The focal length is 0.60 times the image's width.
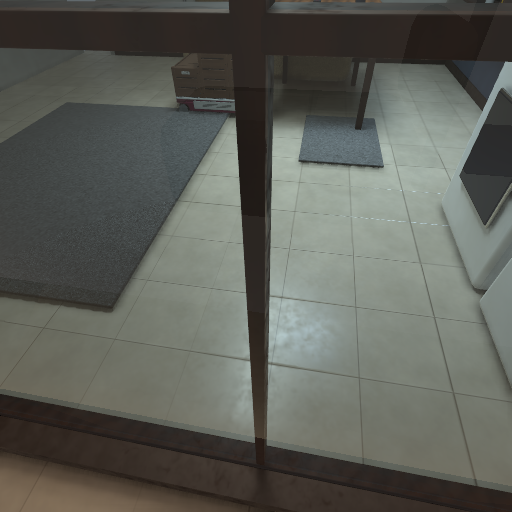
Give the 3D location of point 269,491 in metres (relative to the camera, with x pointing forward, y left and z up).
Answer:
(0.911, -0.038, -0.656)

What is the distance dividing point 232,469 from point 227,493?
5.8 cm

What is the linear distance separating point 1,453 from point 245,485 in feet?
2.65

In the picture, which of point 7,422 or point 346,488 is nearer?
point 346,488

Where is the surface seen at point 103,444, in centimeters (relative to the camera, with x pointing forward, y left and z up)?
(100.3, 46.8, -57.8)

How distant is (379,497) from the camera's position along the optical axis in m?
0.90

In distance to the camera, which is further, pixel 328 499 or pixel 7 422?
pixel 7 422

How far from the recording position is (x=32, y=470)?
3.365ft

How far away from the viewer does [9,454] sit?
3.474 feet

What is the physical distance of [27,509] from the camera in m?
0.96

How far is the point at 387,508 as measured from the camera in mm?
879

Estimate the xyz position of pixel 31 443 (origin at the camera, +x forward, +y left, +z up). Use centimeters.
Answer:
(100.8, 69.3, -57.9)

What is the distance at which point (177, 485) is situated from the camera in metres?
0.93

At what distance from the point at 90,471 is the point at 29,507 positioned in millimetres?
173

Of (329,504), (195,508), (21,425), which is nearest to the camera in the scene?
(329,504)

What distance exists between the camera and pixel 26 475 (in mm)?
1016

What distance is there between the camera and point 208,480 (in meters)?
0.93

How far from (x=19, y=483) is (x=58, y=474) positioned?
113mm

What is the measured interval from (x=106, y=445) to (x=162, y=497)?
0.23m

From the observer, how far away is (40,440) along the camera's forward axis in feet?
3.33

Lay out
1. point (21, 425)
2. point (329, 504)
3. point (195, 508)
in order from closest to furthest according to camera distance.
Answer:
point (329, 504) < point (195, 508) < point (21, 425)

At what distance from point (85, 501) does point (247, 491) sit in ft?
1.60
